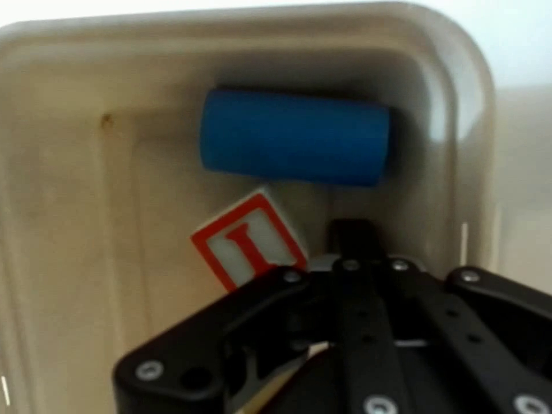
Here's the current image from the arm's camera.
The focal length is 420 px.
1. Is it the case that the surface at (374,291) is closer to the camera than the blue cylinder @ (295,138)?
Yes
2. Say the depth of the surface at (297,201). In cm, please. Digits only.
17
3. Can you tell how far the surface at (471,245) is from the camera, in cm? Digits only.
13
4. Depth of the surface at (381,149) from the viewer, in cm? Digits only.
14
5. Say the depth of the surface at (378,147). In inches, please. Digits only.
6
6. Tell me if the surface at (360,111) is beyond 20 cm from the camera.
No
